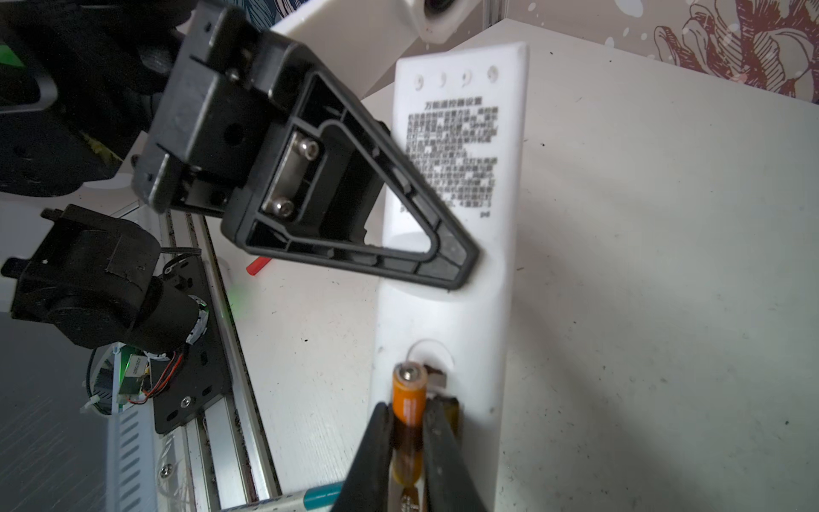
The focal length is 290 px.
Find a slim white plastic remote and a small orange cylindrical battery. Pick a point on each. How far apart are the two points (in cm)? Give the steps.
Slim white plastic remote: at (459, 91), depth ~ 10.0 cm
Small orange cylindrical battery: at (410, 377), depth ~ 8.7 cm
Offset across the image ~ 8.9 cm
Depth offset = 10.0 - 8.7 = 1.3 cm
Straight-line distance = sqrt(offset across the image**2 + depth offset**2) = sqrt(8.9**2 + 1.3**2) = 9.0 cm
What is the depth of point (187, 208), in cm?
10.1
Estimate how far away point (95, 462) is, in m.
0.272
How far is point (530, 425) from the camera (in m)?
0.228
